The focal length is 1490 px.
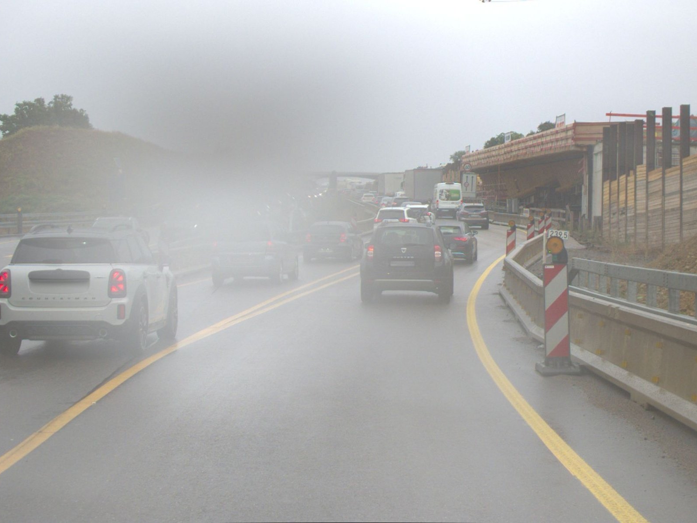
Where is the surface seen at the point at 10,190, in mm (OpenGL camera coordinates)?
(-3869, 813, -17080)

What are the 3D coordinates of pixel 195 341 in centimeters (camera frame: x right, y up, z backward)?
(-210, -108, -2047)

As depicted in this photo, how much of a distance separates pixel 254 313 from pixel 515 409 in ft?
35.3

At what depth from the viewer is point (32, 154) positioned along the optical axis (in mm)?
17081

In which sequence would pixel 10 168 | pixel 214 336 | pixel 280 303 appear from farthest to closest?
pixel 280 303
pixel 214 336
pixel 10 168

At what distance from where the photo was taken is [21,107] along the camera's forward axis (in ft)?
56.1

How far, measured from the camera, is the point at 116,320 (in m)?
17.2

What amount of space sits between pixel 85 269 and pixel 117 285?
0.42m

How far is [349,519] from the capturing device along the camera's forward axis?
8056 millimetres

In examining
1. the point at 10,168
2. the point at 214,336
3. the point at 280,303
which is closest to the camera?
the point at 10,168

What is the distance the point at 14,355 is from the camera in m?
17.3

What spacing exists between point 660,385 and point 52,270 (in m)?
7.42

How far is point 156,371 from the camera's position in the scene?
16896mm

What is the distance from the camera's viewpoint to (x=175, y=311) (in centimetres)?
1983

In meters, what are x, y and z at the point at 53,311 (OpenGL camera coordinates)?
(-3.39, -0.57, -17.13)

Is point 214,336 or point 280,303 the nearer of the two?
point 214,336

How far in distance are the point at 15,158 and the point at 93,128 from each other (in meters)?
0.94

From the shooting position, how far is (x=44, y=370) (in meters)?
17.2

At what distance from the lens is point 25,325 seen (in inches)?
677

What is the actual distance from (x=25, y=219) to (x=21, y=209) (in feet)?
0.44

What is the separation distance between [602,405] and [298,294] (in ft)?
63.3
